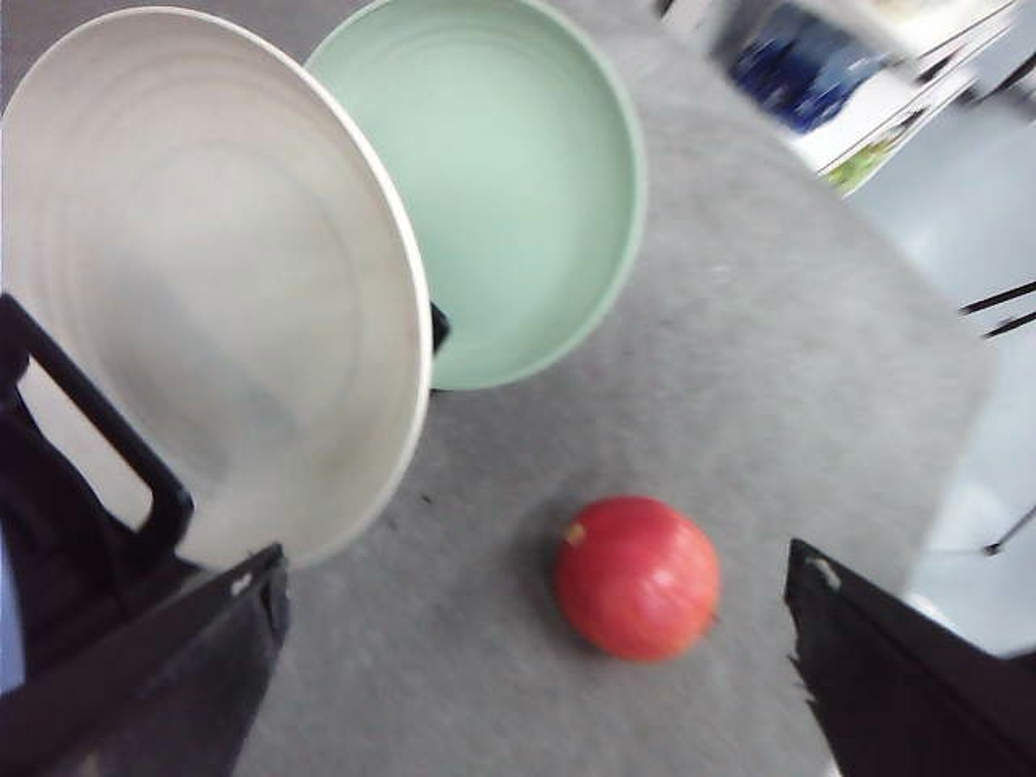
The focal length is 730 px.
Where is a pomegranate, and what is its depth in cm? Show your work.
Location: (635, 575)
Opposite edges: (562, 542), (713, 617)
Span in the image = √((713 - 562)² + (617 - 542)²) = 169 px
Real span ≈ 8.2 cm
Depth = focal length × real span / span in the image = 730 × 8.2 / 169 = 35.4 cm
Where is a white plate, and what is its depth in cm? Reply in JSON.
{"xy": [195, 275], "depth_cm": 31.9}
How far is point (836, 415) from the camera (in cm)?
57.8
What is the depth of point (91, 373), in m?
0.337
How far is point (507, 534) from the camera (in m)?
0.407
